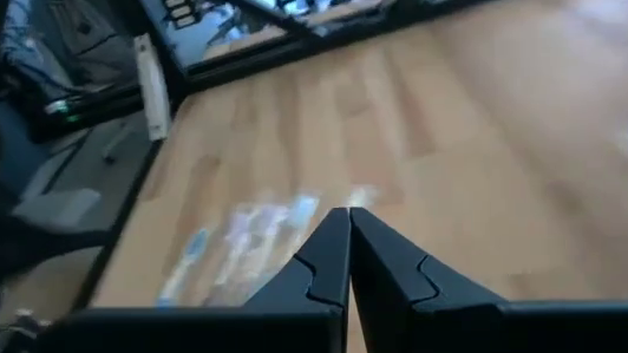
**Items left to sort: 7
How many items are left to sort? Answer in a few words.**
7 items

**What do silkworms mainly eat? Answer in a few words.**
Mulberry leaves

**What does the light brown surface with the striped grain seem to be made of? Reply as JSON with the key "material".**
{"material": "wood"}

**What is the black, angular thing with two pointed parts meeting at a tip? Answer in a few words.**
A gripper's closed fingers

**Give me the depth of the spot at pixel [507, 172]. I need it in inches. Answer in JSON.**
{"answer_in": 11.4}

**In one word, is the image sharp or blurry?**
Blurry

